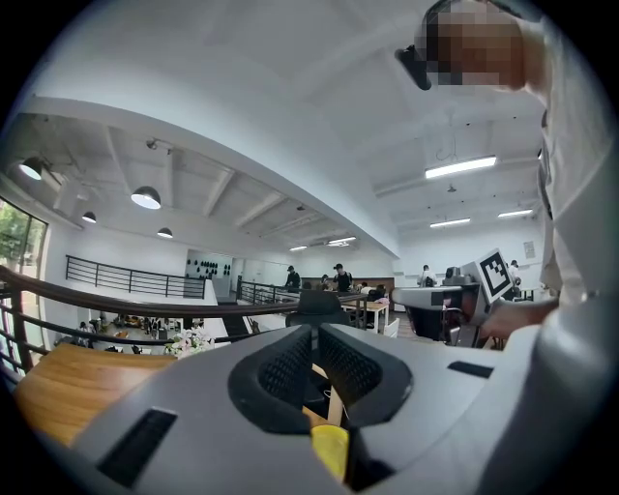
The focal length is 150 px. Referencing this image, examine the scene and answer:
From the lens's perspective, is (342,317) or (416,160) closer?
(342,317)

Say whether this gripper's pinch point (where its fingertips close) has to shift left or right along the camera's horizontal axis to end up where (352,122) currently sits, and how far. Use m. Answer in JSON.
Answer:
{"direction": "right", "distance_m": 0.668}

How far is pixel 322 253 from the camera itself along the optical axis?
286.17 inches

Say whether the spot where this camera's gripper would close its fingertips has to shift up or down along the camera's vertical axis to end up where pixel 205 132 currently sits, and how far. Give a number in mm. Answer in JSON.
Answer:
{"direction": "up", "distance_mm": 955}

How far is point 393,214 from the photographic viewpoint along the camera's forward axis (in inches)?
174.14

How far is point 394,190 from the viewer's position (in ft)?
10.724

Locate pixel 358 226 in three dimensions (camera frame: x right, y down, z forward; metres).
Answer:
(0.816, -0.407, 2.511)

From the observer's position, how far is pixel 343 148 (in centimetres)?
248.3

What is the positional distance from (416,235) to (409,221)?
0.862 meters

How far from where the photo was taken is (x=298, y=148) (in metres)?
1.573

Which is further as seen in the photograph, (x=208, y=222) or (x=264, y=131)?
(x=208, y=222)

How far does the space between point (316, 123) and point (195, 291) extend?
24.117 ft

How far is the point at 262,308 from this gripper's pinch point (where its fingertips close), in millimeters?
1134

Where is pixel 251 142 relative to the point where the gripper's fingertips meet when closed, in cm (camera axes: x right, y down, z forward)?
(-56.3, -103.7, 99.4)

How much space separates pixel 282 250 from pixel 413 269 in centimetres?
609.4

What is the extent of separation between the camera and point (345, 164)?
96.94 inches

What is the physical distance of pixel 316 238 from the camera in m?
6.738

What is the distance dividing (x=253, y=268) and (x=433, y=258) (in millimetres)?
7692

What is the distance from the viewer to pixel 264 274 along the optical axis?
695.0 centimetres

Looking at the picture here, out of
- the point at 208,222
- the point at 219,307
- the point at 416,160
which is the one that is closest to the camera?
the point at 219,307

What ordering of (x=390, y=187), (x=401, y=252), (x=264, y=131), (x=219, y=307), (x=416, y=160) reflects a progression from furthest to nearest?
(x=401, y=252), (x=390, y=187), (x=416, y=160), (x=264, y=131), (x=219, y=307)

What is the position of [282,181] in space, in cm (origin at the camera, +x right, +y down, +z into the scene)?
(-30.5, -70.5, 140.5)

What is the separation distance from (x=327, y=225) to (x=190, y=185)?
16.692 ft

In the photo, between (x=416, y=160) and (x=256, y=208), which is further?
(x=256, y=208)

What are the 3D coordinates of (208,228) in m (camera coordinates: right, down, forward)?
(-4.691, -0.944, 5.728)

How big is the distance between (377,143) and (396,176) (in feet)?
3.539

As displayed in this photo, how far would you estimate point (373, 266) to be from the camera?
19.076 feet
